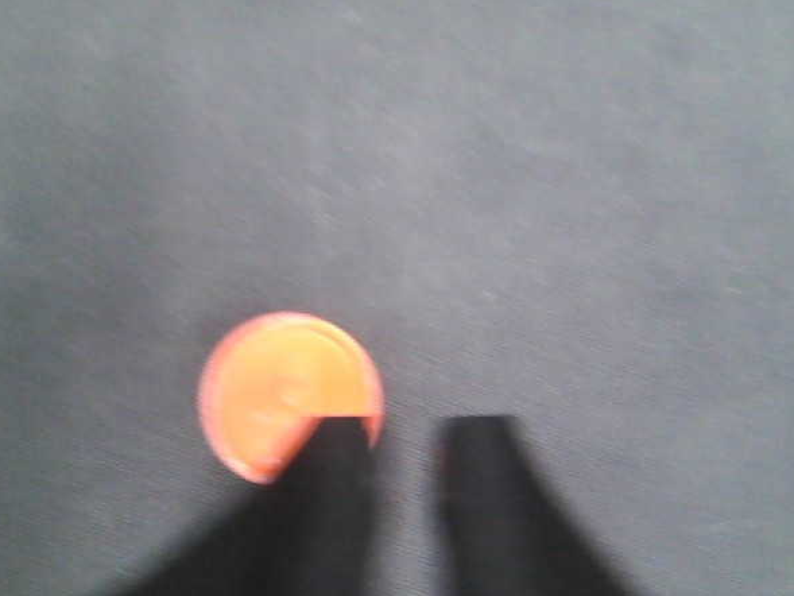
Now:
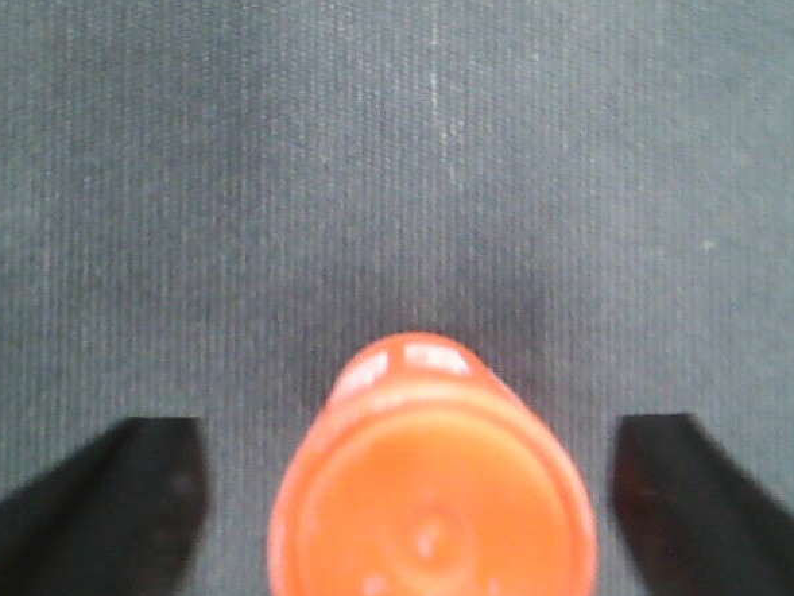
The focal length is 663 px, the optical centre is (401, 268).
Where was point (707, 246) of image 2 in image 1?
[486, 295]
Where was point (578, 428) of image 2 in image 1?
[408, 411]
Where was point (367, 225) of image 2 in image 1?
[271, 280]
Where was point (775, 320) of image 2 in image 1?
[531, 342]
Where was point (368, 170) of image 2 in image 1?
[273, 246]
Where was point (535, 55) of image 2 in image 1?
[379, 181]
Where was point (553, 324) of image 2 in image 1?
[391, 343]
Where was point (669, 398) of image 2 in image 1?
[466, 392]
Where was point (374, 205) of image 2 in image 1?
[276, 267]
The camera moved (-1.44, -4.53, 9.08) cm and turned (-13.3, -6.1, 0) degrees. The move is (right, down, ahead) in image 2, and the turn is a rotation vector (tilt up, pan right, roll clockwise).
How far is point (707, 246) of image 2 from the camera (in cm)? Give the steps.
In image 1: (486, 295)
Lens distortion: small
With the camera's turn undone = (486, 295) rotated by (13.3, 6.1, 0) degrees = (562, 138)
Disparity in x = 562 - 707 = -145 px
Pixels from centre = 562 - 401 = 161 px
Depth = (focal length * move right - pixels from centre * move ahead) / disparity = (663 * (-1.44) - 161 * 9.08) / (-145) = (-954.72 - 1461.88) / (-145) = -2416.6 / (-145) = 16.7 cm
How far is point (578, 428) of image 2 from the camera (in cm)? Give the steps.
In image 1: (408, 411)
Lens distortion: small
With the camera's turn undone = (408, 411) rotated by (13.3, 6.1, 0) degrees = (478, 255)
Disparity in y = 255 - 428 = -173 px
Pixels from centre = 255 - 268 = -13 px
Depth = (focal length * move down - pixels from centre * move ahead) / disparity = (663 * (-4.53) - (-13) * 9.08) / (-173) = (-3003.39 - (-118.04)) / (-173) = -2885.35 / (-173) = 16.7 cm
